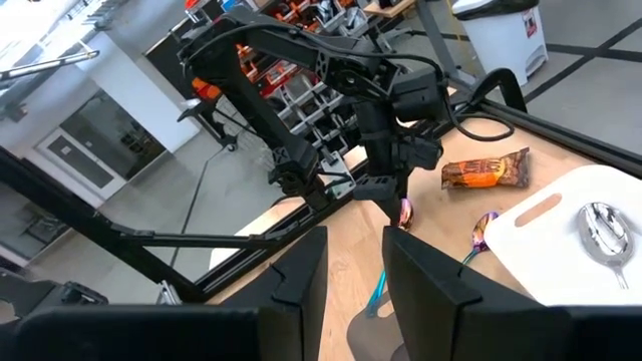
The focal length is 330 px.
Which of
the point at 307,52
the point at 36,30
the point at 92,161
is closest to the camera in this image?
the point at 307,52

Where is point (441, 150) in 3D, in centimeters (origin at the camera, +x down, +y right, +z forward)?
(-4.7, 17.7, 47.9)

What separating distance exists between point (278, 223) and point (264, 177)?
2469mm

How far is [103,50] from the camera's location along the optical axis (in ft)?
14.383

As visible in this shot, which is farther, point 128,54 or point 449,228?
point 128,54

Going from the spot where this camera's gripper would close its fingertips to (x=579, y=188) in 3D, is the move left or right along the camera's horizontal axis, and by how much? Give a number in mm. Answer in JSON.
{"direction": "right", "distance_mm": 258}

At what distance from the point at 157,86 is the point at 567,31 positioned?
482.8cm

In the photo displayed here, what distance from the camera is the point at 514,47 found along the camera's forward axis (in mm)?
1896

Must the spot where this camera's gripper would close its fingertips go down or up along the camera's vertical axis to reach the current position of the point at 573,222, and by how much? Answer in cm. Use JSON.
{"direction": "down", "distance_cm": 2.5}

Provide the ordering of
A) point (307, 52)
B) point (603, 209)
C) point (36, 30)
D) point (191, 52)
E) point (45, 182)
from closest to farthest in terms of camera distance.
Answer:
point (603, 209) → point (307, 52) → point (191, 52) → point (45, 182) → point (36, 30)

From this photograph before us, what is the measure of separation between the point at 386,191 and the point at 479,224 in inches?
5.20

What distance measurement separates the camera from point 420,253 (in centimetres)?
8.2

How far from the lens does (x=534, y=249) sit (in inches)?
14.29

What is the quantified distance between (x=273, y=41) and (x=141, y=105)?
202.72 inches

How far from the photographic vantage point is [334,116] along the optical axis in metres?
2.285

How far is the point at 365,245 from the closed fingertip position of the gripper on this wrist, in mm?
463

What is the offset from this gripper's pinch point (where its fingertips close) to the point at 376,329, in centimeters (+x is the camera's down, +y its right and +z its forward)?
(15.3, 5.3, 26.7)

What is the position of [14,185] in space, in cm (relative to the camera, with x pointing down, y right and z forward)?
(0.4, -51.4, 53.4)

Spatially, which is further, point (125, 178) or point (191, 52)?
point (125, 178)

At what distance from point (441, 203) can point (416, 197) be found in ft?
0.174

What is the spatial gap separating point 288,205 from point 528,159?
518mm

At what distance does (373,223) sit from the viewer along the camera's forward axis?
0.586m

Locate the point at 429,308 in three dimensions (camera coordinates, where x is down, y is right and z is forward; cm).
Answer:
(2.7, 2.3, 7.0)

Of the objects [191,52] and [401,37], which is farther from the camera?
[401,37]

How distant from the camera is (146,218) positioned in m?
4.217

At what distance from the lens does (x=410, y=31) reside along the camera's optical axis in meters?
3.773

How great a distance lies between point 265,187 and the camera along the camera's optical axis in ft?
9.806
